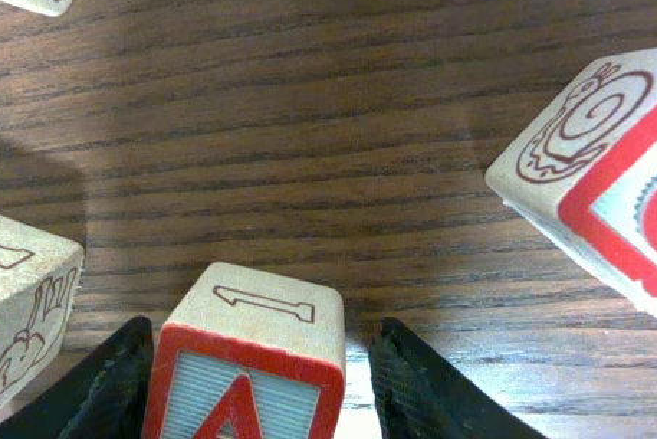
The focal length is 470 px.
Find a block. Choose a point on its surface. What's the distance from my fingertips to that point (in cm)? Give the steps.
Where the fingertips would meet: at (254, 345), depth ≈ 9.5 cm
Block: at (247, 380), depth ≈ 7.0 cm
Ahead = object depth - fingertip depth = 7.0 - 9.5 = -2.5 cm
Right of the fingertips ≈ -0.1 cm
Down from the fingertips ≈ -0.4 cm
Straight-line distance = sqrt(ahead^2 + right^2 + down^2) = sqrt((-2.5)^2 + (-0.1)^2 + (-0.4)^2) = 2.5 cm
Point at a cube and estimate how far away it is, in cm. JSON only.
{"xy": [605, 172], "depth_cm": 6.0}
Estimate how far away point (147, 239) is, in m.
0.102
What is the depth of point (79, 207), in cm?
10.3
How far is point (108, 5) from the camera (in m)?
0.095
